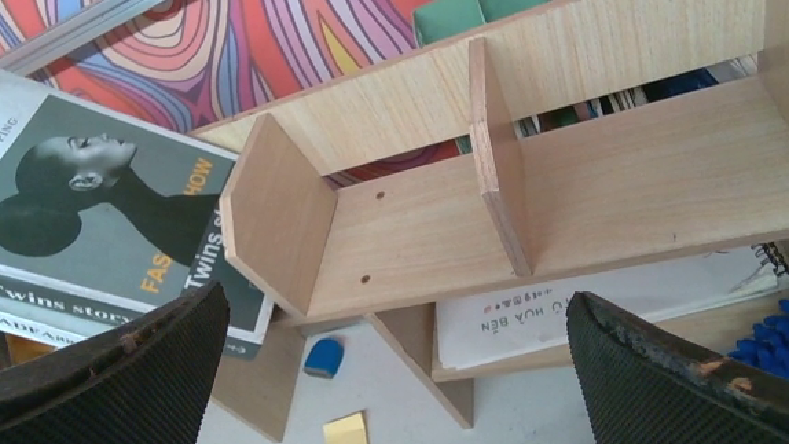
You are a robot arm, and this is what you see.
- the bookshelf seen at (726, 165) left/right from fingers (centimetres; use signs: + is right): 21.8
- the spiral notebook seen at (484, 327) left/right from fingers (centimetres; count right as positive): 7.5
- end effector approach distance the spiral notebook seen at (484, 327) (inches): 6.9
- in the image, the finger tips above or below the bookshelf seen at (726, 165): below
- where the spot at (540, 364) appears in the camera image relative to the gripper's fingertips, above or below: below
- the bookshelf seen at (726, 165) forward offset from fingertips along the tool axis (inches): 7.5
